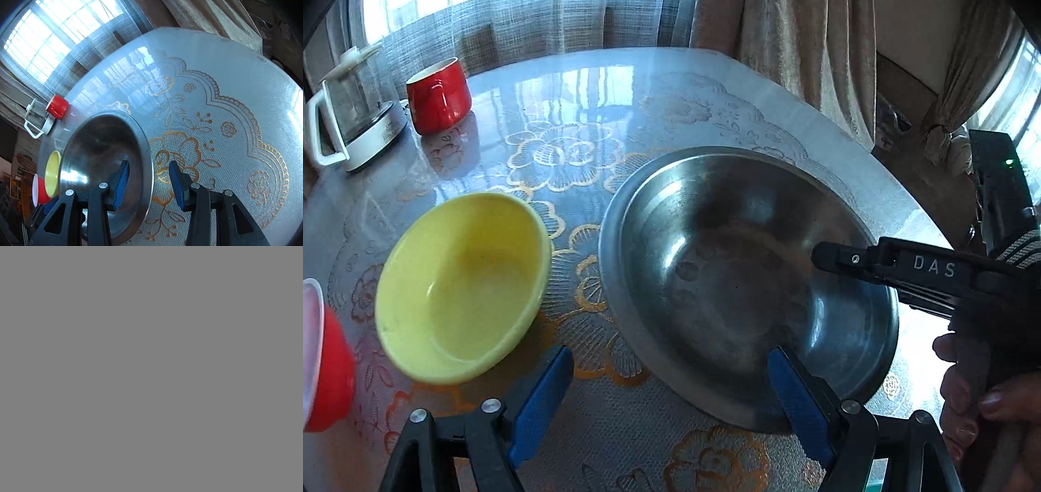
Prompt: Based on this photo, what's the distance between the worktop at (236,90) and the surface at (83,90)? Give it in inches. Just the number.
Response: 18.6

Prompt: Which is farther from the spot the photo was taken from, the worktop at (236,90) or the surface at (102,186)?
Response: worktop at (236,90)

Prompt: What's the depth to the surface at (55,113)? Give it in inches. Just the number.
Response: 13.6

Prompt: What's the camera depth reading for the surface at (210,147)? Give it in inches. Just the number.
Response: 4.6

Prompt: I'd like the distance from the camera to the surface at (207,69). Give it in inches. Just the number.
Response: 6.5

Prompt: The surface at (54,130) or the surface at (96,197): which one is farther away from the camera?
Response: surface at (54,130)

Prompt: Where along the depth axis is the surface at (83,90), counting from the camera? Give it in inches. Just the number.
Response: 15.1

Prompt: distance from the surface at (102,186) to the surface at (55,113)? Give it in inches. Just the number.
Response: 17.7

